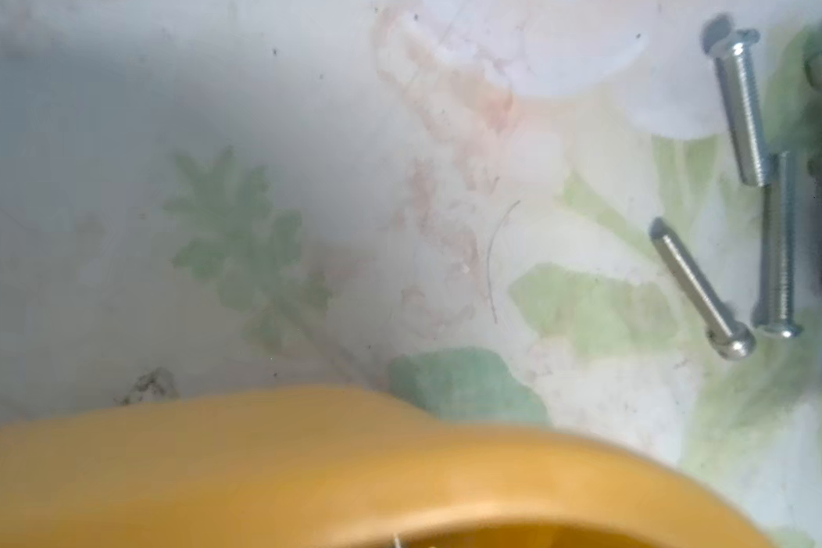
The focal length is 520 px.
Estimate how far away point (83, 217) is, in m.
0.08
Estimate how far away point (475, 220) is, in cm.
10.4
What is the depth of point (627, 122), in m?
0.11
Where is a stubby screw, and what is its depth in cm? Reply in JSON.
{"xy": [778, 226], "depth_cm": 13.0}
